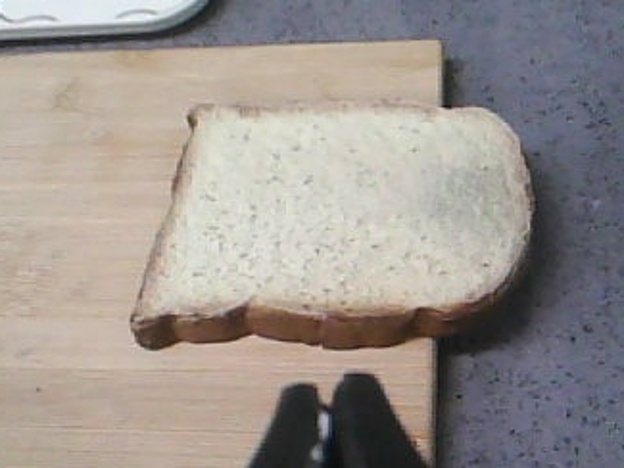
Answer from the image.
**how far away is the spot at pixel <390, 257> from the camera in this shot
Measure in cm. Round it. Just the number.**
33

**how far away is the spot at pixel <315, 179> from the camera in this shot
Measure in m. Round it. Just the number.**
0.36

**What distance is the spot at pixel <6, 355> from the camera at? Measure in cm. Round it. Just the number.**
35

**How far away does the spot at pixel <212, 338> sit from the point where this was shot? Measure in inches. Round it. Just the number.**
13

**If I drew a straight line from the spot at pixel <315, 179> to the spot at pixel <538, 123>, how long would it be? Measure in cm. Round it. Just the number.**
11

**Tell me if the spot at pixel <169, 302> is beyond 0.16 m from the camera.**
yes

